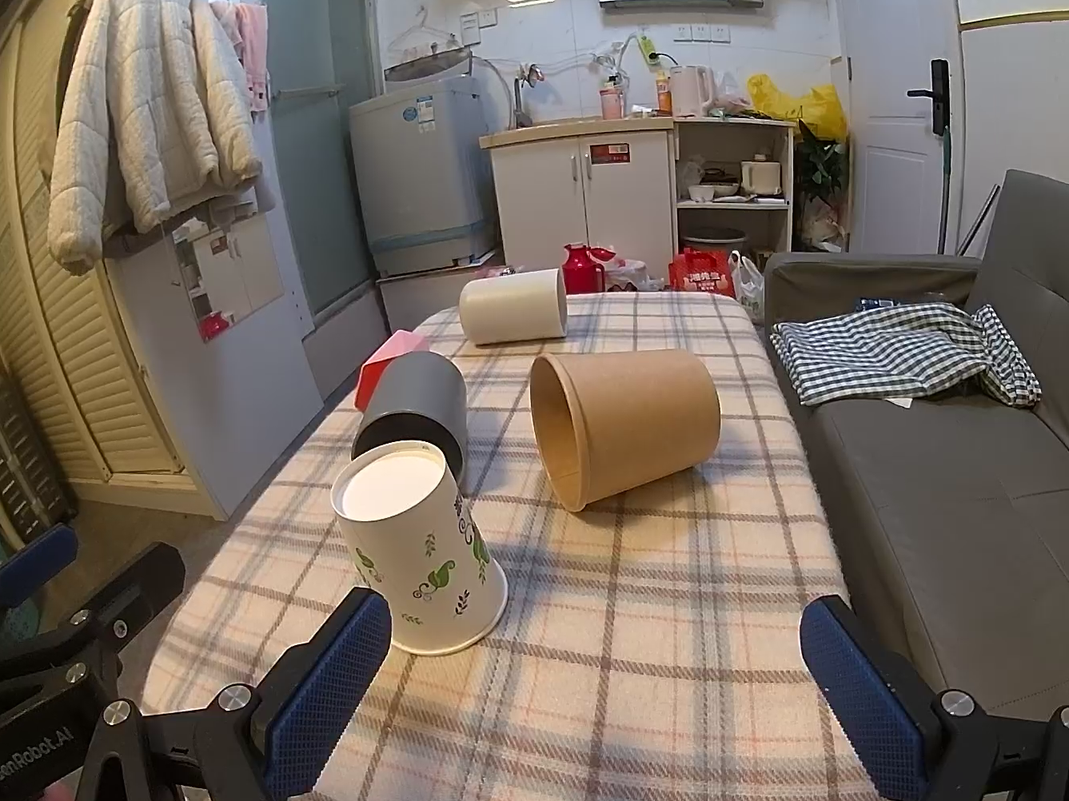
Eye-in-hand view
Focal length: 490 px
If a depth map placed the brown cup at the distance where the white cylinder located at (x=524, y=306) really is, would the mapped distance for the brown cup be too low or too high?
too high
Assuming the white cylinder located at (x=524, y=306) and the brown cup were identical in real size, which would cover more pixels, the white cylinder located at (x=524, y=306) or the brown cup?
the brown cup
